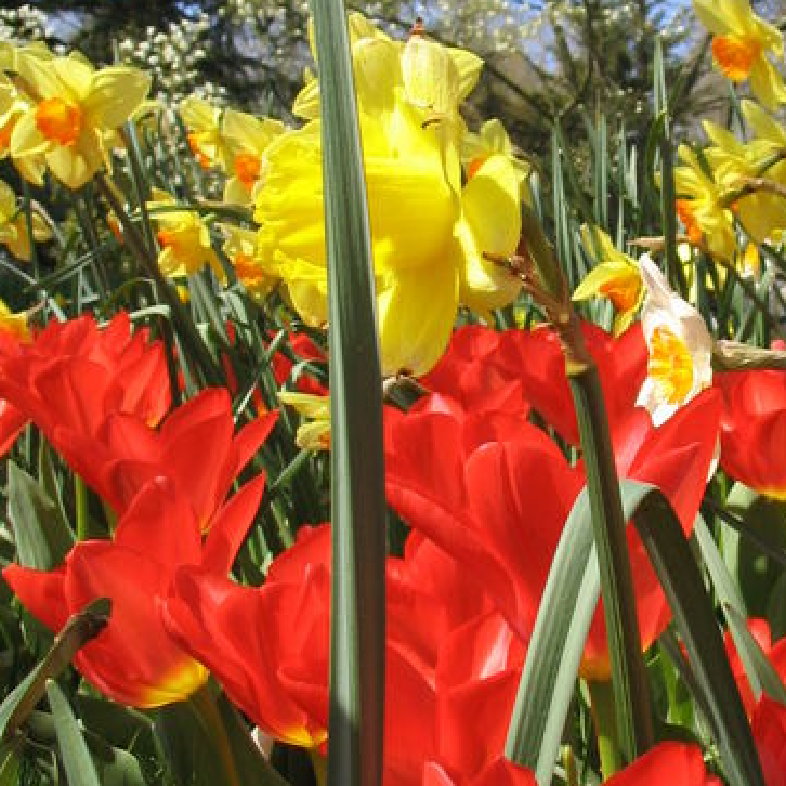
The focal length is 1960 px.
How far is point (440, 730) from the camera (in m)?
0.473
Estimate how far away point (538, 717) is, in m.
0.458
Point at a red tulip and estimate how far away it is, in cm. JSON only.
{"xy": [538, 501], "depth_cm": 53.6}
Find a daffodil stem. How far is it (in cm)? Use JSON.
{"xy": [600, 499], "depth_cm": 44.7}
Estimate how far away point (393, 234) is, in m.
0.539
